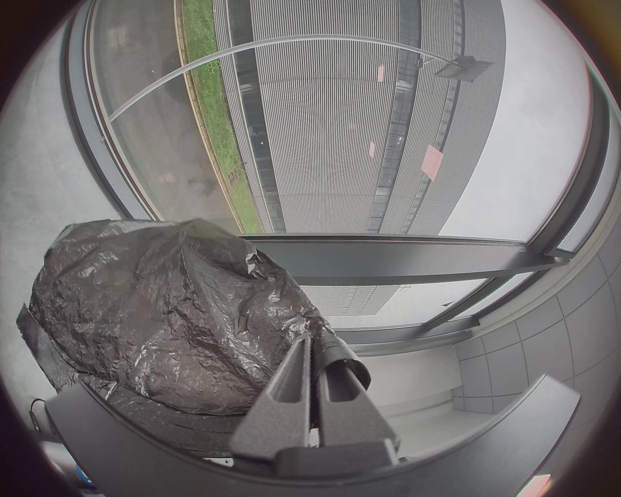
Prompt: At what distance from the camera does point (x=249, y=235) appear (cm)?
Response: 60.8 cm.

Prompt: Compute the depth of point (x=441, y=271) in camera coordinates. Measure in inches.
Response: 22.2 in.

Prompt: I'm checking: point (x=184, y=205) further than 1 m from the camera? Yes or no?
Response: No.

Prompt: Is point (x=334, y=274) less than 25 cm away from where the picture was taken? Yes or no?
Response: No.

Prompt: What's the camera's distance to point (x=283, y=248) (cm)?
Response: 58.1 cm.

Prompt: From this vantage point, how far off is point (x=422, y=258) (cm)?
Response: 59.5 cm.

